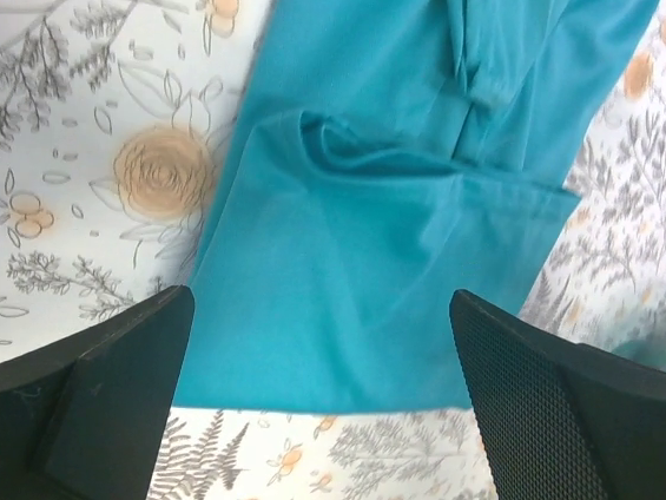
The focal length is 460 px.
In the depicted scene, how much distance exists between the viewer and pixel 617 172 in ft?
1.149

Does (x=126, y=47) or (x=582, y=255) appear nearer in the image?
(x=126, y=47)

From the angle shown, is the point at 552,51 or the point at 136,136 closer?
the point at 136,136

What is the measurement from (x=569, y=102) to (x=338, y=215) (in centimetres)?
16.7

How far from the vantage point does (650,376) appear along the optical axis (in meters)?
0.081

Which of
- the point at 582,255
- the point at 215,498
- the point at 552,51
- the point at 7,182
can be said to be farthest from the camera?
the point at 582,255

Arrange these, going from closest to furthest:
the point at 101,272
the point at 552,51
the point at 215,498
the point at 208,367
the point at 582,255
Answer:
the point at 101,272
the point at 208,367
the point at 552,51
the point at 215,498
the point at 582,255

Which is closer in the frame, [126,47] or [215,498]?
[126,47]

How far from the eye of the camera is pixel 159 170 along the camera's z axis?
186 millimetres

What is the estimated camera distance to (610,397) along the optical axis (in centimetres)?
6.8

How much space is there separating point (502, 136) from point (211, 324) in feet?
0.618

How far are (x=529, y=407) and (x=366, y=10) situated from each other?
0.171 meters

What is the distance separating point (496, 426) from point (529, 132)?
0.208 meters

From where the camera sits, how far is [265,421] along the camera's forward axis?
0.883 ft

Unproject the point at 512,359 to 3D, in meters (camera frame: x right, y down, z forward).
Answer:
(0.039, 0.024, 0.103)

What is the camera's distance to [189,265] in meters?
0.208

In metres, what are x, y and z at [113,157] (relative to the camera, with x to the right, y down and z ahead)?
(-0.085, -0.036, 0.175)

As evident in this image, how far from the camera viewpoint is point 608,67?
0.277 m

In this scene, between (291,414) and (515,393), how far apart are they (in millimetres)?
200

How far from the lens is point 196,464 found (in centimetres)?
25.6

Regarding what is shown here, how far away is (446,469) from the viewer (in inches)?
15.53

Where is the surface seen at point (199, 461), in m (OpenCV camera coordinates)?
(-0.074, 0.118, 0.256)

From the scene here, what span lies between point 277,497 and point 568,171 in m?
0.281
